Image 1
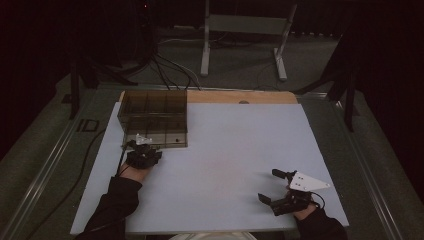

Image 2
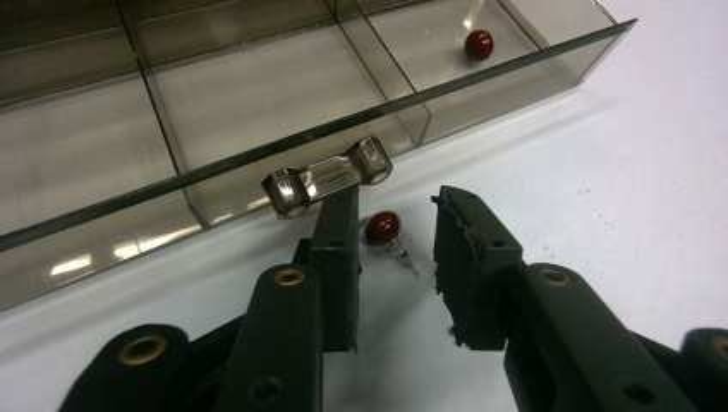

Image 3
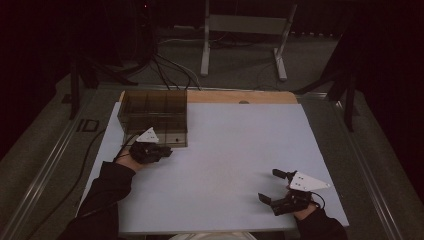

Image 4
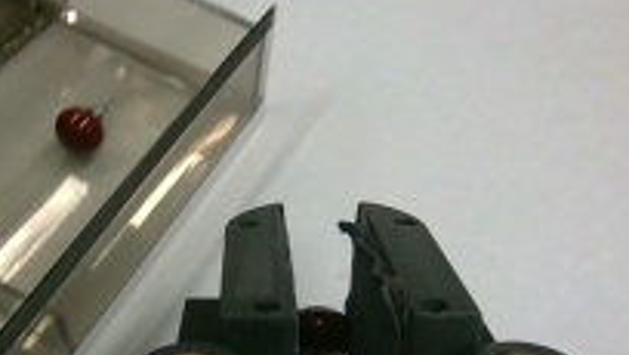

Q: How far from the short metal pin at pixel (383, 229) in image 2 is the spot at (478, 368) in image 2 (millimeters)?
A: 47
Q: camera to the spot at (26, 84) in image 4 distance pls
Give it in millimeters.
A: 167
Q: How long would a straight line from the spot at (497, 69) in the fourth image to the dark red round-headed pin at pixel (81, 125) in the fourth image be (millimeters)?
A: 112
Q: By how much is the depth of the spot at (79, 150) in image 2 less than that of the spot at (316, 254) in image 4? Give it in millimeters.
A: 32
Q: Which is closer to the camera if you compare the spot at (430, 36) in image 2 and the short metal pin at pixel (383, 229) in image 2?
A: short metal pin at pixel (383, 229) in image 2
